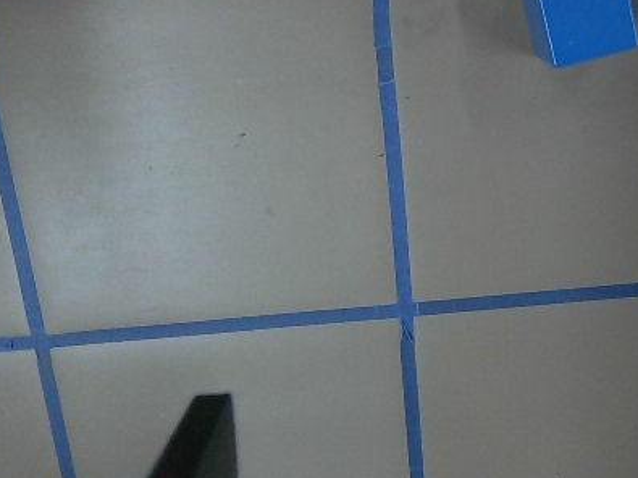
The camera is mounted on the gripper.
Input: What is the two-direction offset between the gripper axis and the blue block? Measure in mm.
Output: That's 82 mm right and 99 mm up.
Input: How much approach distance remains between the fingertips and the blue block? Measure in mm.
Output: Approx. 261 mm.
